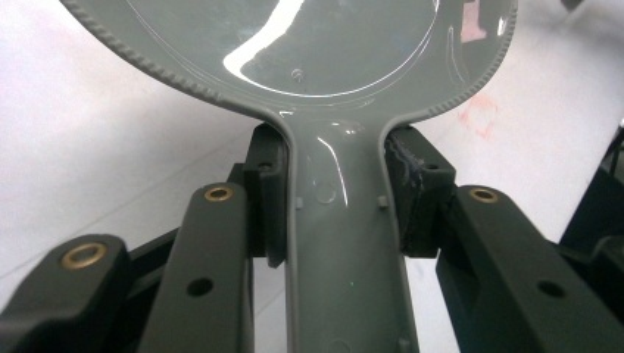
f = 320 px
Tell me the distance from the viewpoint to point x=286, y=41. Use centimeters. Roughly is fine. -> About 12 cm.
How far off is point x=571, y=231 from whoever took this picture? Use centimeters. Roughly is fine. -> Point x=571, y=231 sits about 23 cm away.
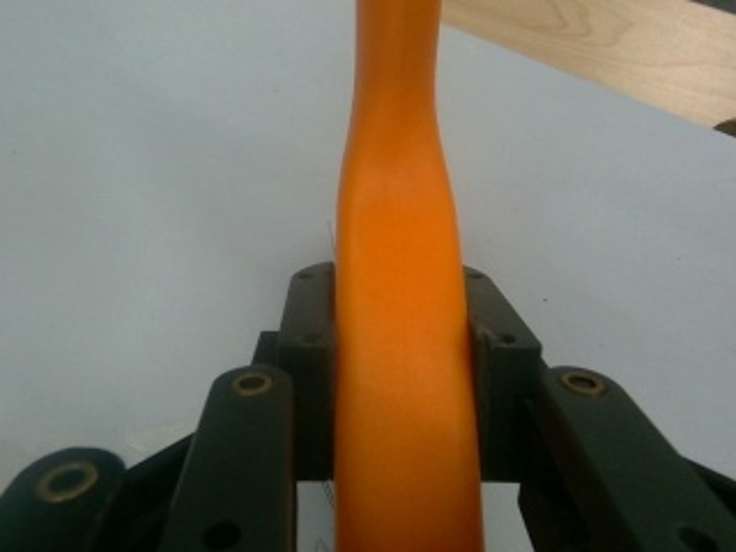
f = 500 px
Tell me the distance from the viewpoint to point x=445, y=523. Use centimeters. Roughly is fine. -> About 7 cm.
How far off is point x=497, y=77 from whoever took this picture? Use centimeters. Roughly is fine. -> Point x=497, y=77 sits about 20 cm away.
